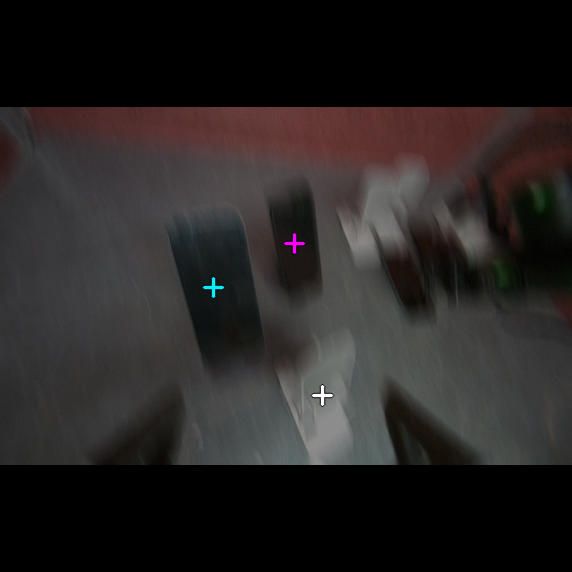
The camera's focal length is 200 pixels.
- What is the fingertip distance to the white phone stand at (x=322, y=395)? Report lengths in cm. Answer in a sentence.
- Measured from the fingertips, the white phone stand at (x=322, y=395) is 15.2cm away.
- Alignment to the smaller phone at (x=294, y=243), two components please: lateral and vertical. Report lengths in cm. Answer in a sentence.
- To center the smaller phone at (x=294, y=243) on the tool axis, the gripper moves 1.9cm to the right and 0.7cm up.
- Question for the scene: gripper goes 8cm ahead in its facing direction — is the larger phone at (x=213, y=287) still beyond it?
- Yes
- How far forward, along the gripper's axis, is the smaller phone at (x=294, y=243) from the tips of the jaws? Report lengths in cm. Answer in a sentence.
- Only counting the approach direction, the smaller phone at (x=294, y=243) is forward of the fingertip plane by 22.0cm.
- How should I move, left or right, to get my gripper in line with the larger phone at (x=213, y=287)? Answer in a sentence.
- The side of the gripper that the larger phone at (x=213, y=287) is on is the left.
